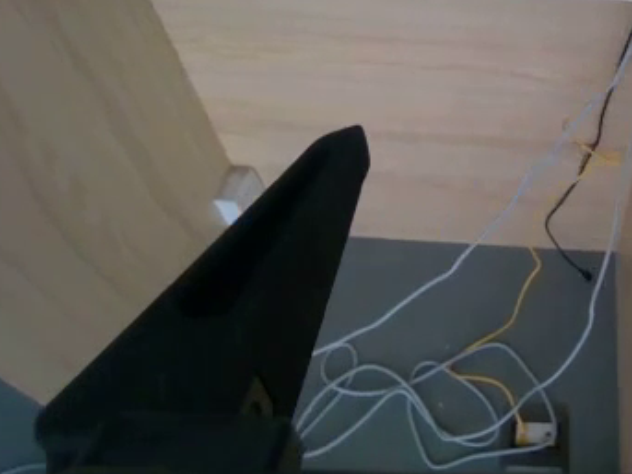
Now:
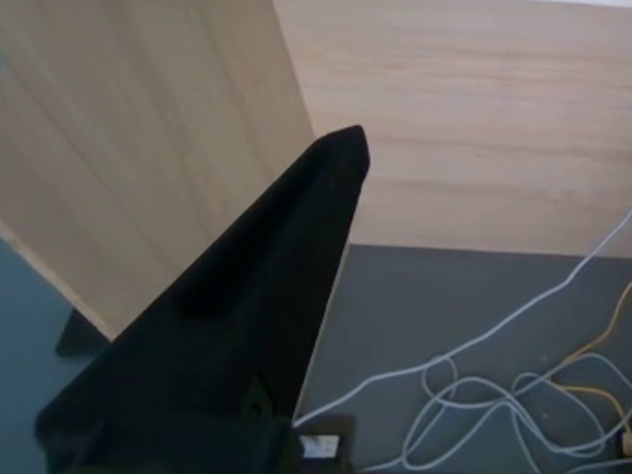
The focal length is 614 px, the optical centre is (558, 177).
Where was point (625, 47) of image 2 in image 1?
[501, 31]
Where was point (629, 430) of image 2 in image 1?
[520, 420]
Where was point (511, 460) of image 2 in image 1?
[402, 448]
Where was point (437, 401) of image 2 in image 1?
[332, 388]
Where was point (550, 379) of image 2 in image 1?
[449, 367]
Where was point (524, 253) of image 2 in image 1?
[437, 242]
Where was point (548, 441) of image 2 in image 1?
[439, 430]
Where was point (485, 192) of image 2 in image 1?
[388, 180]
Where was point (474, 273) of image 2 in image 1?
[384, 261]
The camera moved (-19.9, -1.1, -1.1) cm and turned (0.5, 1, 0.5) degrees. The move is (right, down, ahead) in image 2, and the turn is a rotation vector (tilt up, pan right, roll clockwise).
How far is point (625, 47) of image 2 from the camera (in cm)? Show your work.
In image 1: (501, 31)
Lens distortion: small
Corrected for the turn = (501, 31) rotated by (-0.5, -1, -0.5) degrees = (489, 37)
Disparity in x = 489 - 625 = -136 px
Pixels from centre = 489 - 558 = -69 px
Depth = (focal length × move right - pixels from centre × move ahead) / disparity = (614 × (-19.9) - (-69) × (-1.1)) / (-136) = (-12218.6 - 75.9) / (-136) = -12294.5 / (-136) = 90.4 cm
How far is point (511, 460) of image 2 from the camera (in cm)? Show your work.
In image 1: (402, 448)
Lens distortion: small
Corrected for the turn = (402, 448) rotated by (-0.5, -1, -0.5) degrees = (392, 457)
Disparity in x = 392 - 511 = -119 px
Pixels from centre = 392 - 558 = -166 px
Depth = (focal length × move right - pixels from centre × move ahead) / disparity = (614 × (-19.9) - (-166) × (-1.1)) / (-119) = (-12218.6 - 182.6) / (-119) = -12401.2 / (-119) = 104.2 cm
